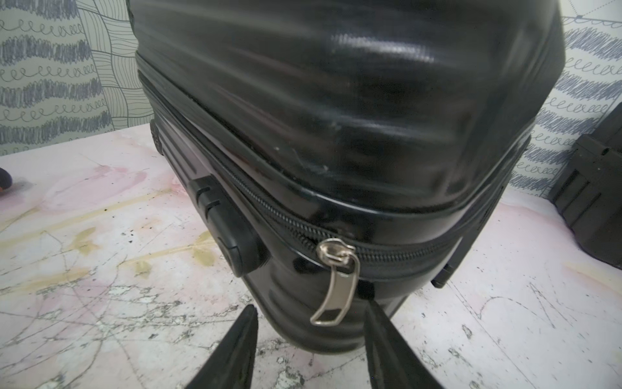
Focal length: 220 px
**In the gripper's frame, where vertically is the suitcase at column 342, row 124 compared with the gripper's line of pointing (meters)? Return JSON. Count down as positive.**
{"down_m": -0.075}

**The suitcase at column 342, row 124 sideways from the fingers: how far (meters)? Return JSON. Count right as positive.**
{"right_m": 0.009}

